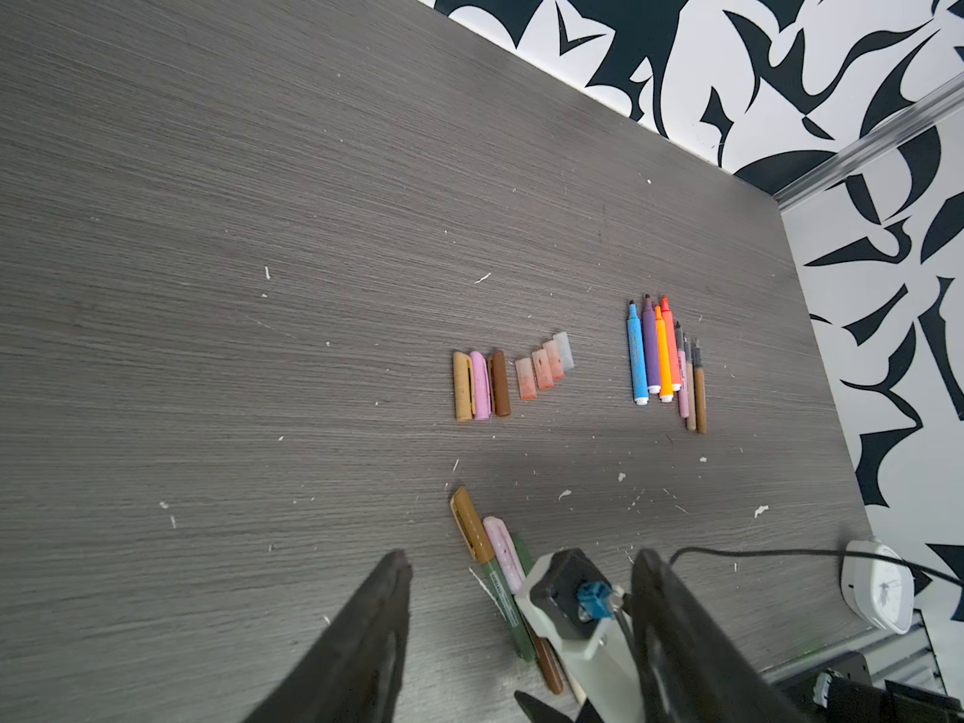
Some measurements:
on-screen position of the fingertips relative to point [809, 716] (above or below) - above
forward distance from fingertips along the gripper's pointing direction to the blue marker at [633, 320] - 389 mm
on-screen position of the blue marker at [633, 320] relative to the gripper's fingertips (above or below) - above
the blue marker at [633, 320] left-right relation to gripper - right
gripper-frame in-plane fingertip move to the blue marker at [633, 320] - right 146 mm, then down 107 mm
